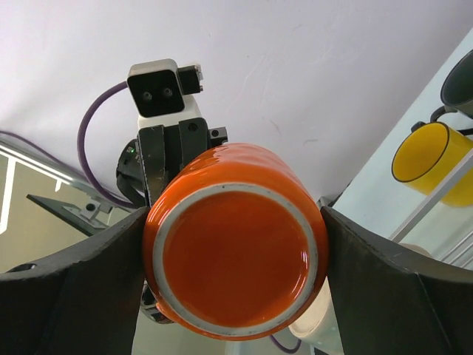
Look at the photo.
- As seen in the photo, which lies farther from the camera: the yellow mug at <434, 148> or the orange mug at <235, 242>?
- Of the pair the yellow mug at <434, 148> and the orange mug at <235, 242>, the one farther out is the yellow mug.
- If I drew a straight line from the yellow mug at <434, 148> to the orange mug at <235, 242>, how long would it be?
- The straight-line distance between the yellow mug at <434, 148> and the orange mug at <235, 242> is 35.7 cm.
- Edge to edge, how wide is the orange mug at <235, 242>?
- Side to side, the width of the orange mug at <235, 242> is about 7.9 cm.
